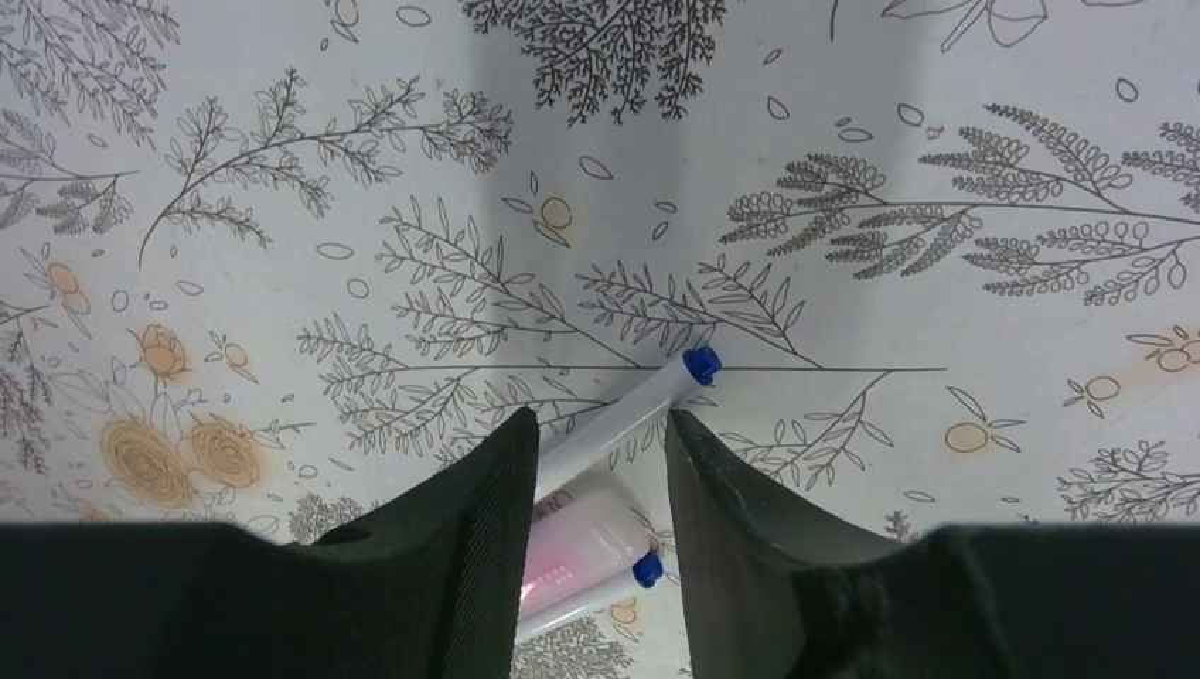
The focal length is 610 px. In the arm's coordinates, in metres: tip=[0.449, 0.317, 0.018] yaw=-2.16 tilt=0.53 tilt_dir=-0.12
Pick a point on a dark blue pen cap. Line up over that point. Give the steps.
Dark blue pen cap: at (702, 360)
Where the gripper would land: (613, 401)
Gap right in the picture ≈ 0.022 m
Gap up in the picture ≈ 0.015 m
Picture right, in the arm's axes = (cos(yaw), sin(yaw)) = (cos(-2.16), sin(-2.16)) = (-0.556, -0.831)
Picture up, in the arm's axes = (-sin(yaw), cos(yaw)) = (0.831, -0.556)
Move = gap right * picture right + gap up * picture up = 0.022 * (-0.556, -0.831) + 0.015 * (0.831, -0.556) = (0.000, -0.027) m
Goal = tip + move = (0.449, 0.317) + (0.000, -0.027) = (0.449, 0.290) m
Distance to move = sqrt(0.000^2 + (-0.027)^2) = 0.027 m
Lined up before moving (within 0.02 m)? 0.027 >= 0.02, so no
